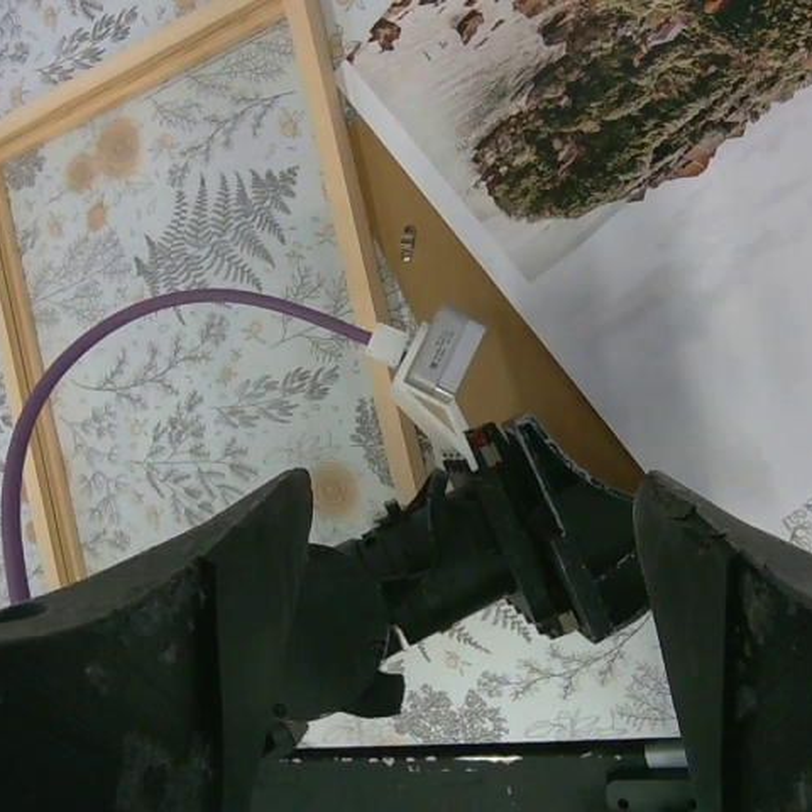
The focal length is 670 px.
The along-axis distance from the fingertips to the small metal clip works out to 27.9 cm.
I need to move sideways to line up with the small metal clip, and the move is 4.0 cm to the left.
